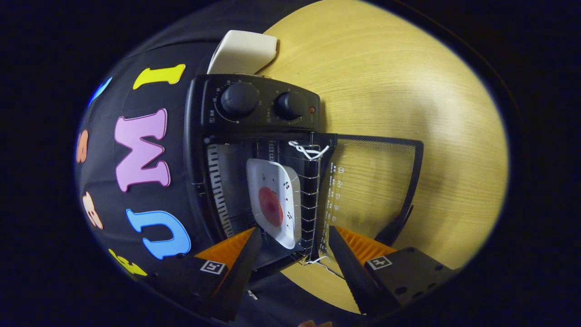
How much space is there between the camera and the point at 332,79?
19.0 centimetres

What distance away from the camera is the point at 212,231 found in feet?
0.438

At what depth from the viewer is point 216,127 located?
117 millimetres

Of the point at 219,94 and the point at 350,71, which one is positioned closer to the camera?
the point at 219,94

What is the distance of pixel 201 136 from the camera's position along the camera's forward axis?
111 millimetres

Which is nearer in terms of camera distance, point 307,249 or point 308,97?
point 308,97

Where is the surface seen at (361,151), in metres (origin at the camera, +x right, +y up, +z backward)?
(0.087, 0.028, -0.179)

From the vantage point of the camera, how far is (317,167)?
18.2 cm

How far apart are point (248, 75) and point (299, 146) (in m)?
0.111

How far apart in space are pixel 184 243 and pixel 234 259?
73.6 cm

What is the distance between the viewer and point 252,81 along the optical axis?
12.4 centimetres

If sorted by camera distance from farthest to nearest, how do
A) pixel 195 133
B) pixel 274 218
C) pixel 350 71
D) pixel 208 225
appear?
pixel 274 218 > pixel 350 71 > pixel 208 225 > pixel 195 133

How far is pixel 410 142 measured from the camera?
0.115m

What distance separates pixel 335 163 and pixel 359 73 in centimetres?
16.1

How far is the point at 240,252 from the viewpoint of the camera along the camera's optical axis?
0.094m

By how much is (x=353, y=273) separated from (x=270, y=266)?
19.8 cm

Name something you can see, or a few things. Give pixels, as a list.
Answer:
- wire rack (311, 190)
- wooden table (408, 91)

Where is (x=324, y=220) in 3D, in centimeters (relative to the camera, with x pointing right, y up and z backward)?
(5.2, -10.5, -24.6)
